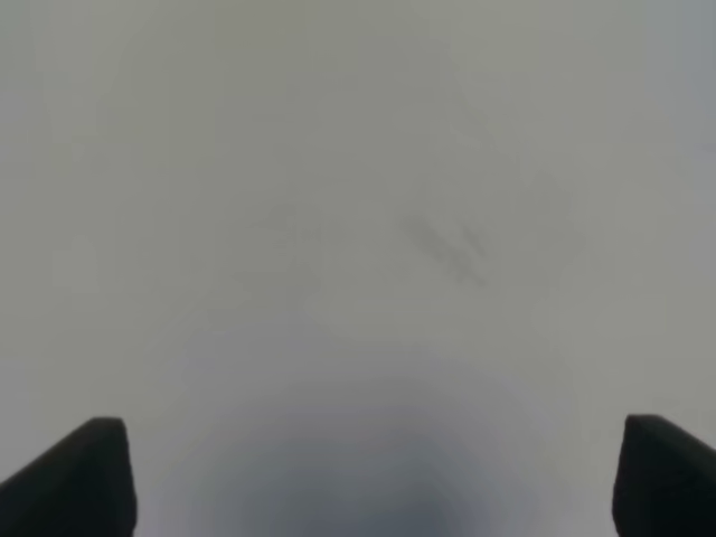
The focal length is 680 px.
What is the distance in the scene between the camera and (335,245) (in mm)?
398

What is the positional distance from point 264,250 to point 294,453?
11.7 centimetres

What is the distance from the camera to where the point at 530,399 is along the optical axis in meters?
0.37

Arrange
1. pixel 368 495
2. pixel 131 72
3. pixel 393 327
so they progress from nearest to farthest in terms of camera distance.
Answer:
pixel 368 495 < pixel 393 327 < pixel 131 72

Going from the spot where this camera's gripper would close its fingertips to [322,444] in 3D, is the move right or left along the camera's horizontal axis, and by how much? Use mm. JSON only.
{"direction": "left", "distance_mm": 25}

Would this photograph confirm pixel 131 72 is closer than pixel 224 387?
No

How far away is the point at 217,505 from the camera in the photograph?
1.145ft

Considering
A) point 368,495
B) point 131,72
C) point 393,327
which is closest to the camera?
point 368,495

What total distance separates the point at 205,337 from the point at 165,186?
0.324 feet

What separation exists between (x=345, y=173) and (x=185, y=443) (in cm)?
18.0

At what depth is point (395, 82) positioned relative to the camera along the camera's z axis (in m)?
0.43

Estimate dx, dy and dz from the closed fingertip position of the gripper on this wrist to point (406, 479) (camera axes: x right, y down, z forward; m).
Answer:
(0.019, 0.077, 0.228)

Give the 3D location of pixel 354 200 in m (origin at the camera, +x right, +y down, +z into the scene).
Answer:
(-0.006, -0.043, 0.408)

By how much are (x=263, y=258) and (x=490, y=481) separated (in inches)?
6.89

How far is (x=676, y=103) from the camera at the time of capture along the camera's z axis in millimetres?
429

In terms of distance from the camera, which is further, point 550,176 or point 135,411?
point 550,176

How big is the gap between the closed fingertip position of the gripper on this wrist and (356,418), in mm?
245

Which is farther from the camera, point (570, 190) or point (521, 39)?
point (521, 39)

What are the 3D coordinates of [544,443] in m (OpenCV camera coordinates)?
(0.094, 0.090, 0.358)

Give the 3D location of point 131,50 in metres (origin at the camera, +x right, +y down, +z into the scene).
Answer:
(-0.150, -0.143, 0.443)

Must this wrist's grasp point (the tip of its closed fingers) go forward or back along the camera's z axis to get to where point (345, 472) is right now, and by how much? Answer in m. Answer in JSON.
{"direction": "forward", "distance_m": 0.230}

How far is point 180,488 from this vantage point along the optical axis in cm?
35.2

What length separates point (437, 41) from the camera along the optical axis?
1.458ft

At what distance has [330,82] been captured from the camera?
43.5cm

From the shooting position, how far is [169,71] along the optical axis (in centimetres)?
43.8

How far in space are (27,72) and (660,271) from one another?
0.41 m

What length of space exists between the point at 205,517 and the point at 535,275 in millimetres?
221
